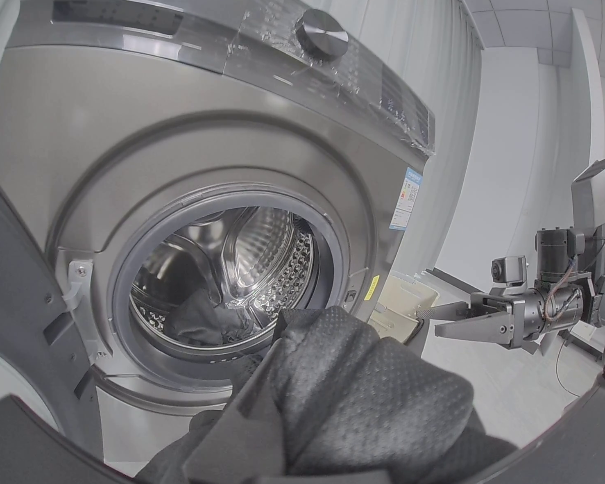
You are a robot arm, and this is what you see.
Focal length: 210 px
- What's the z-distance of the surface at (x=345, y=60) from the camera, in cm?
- 18.6 cm
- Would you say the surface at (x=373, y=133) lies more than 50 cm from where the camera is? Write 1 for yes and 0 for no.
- 0
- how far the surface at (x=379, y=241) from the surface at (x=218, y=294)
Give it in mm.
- 446 mm
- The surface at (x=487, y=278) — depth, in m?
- 1.798 m
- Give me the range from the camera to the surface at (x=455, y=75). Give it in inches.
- 49.4 in
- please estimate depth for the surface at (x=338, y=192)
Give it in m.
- 0.272 m
